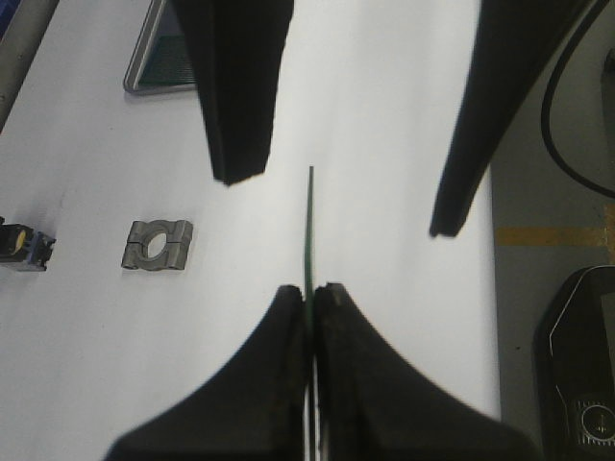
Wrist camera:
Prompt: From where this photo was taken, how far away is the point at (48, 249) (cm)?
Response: 40.8 cm

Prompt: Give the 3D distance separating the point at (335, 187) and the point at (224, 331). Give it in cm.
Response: 12.9 cm

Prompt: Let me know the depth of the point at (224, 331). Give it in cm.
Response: 32.7 cm

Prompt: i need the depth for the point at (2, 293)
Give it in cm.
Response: 40.9 cm

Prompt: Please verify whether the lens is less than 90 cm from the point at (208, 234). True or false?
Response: True

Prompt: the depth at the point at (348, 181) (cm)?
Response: 34.4 cm

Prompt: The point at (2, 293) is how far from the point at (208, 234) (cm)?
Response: 19.8 cm

